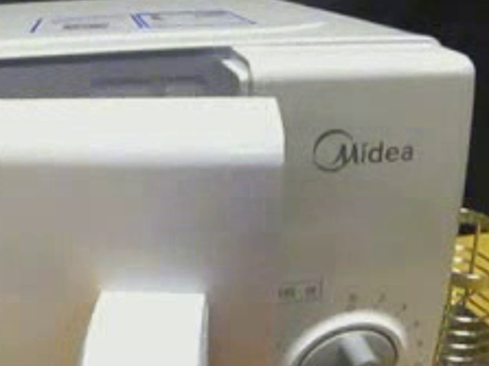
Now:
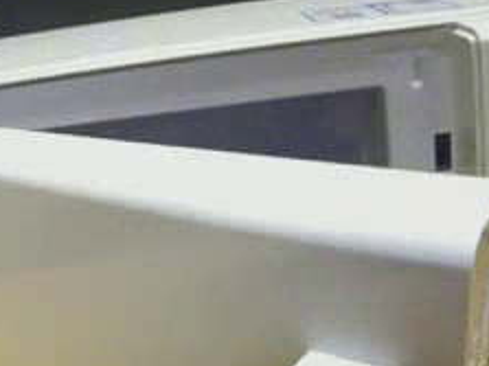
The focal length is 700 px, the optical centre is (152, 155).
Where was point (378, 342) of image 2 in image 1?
moved
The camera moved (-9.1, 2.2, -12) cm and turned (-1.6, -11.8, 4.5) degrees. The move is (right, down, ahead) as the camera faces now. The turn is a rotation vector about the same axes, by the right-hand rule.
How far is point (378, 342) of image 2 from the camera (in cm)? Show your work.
Match in image 1: it moved, so can't triangulate
Depth ≈ 12.7 cm
